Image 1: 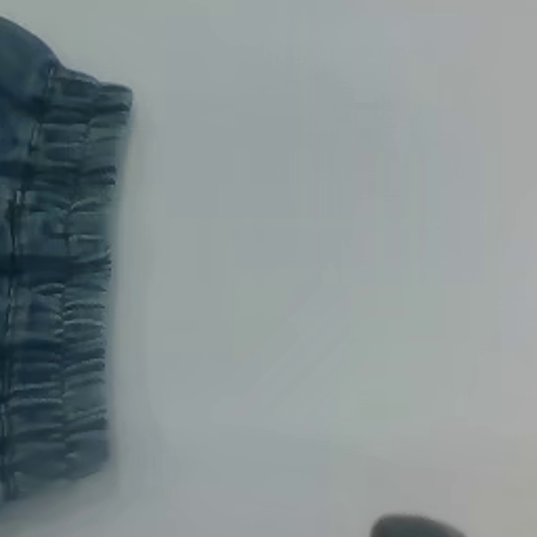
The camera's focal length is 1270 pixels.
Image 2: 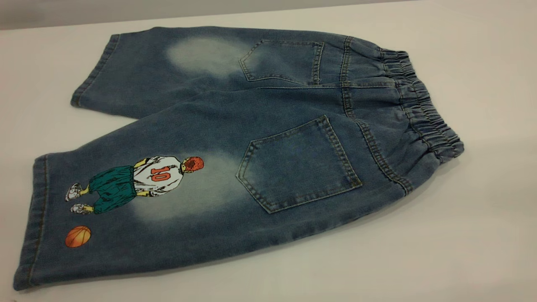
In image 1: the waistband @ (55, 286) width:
39 mm
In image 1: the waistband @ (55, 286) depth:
535 mm
